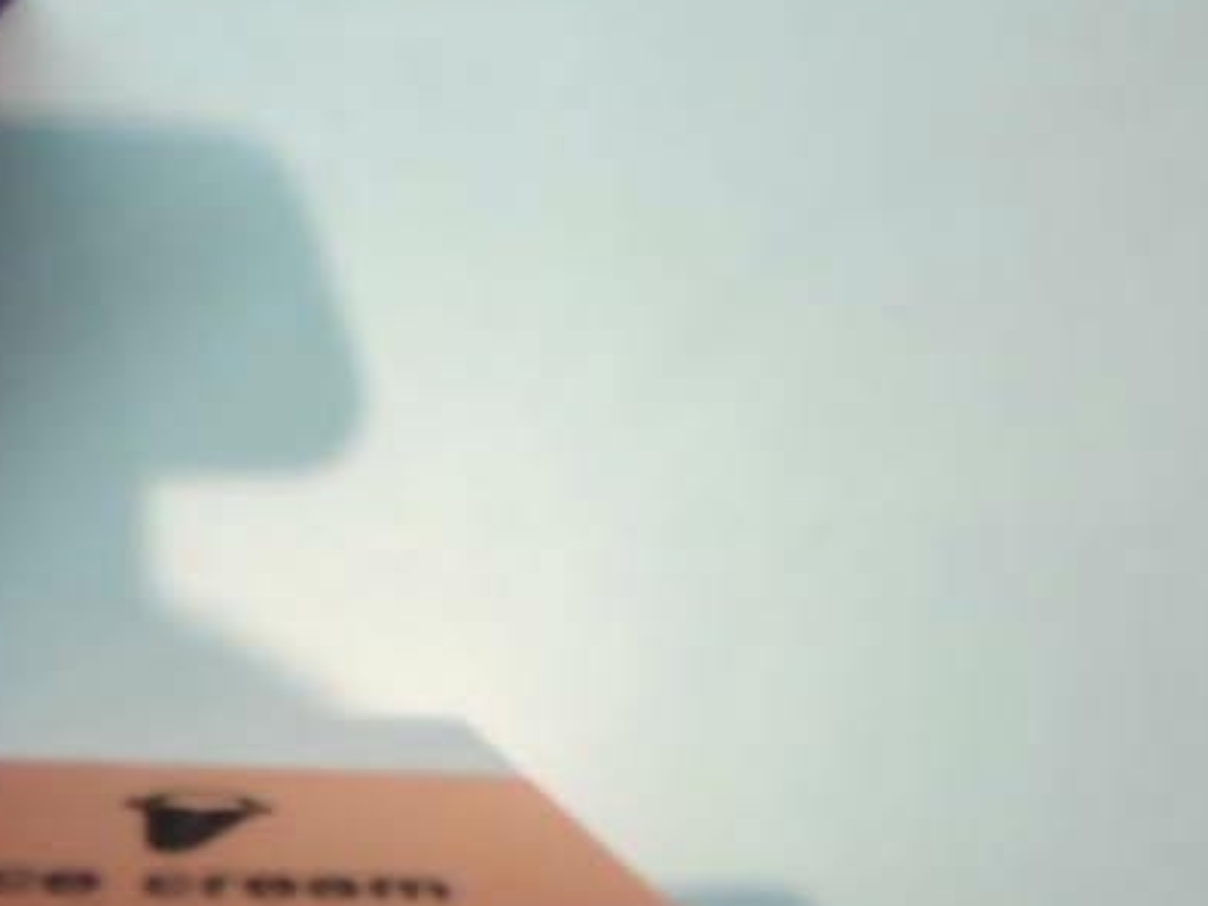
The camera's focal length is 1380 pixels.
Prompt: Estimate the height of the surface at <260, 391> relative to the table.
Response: Its height is 0.0 in.

